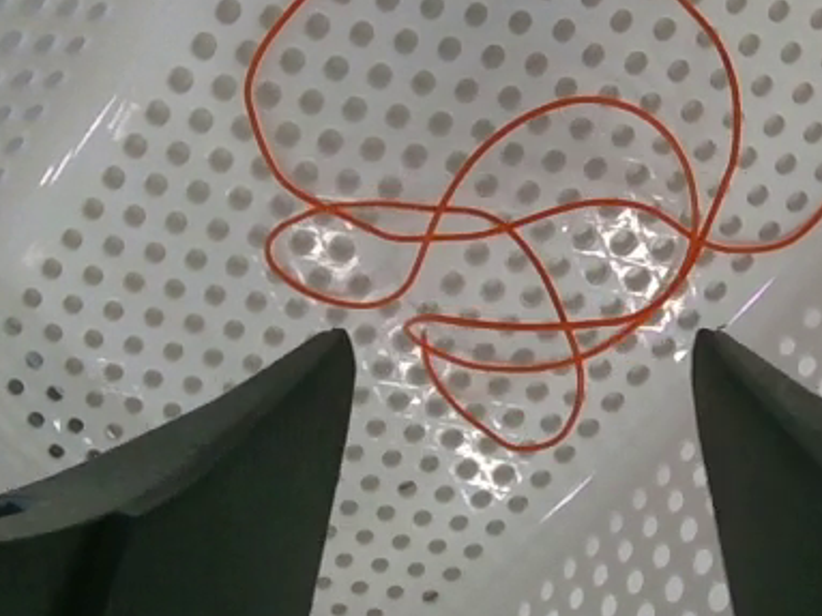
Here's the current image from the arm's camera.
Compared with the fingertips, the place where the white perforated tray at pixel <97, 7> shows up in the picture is higher.
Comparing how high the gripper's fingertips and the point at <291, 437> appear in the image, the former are higher.
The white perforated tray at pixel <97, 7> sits 149mm from the gripper's fingertips.
